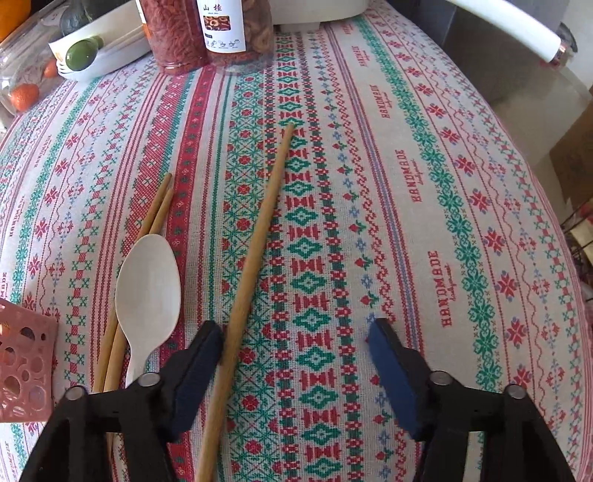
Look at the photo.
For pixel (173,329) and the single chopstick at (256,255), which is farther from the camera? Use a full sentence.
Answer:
Of pixel (173,329) and the single chopstick at (256,255), the one farther from the camera is the single chopstick at (256,255).
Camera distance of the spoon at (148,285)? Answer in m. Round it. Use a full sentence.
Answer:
From where the picture was taken, the spoon at (148,285) is about 0.11 m away.
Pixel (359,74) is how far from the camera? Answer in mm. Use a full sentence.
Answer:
From the lens, pixel (359,74) is about 192 mm away.
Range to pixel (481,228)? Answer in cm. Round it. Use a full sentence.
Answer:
From the lens, pixel (481,228) is about 14 cm away.
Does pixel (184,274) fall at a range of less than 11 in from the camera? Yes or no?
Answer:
yes
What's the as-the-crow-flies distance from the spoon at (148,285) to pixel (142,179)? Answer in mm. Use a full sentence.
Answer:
Taking depth into account, the spoon at (148,285) and pixel (142,179) are 80 mm apart.
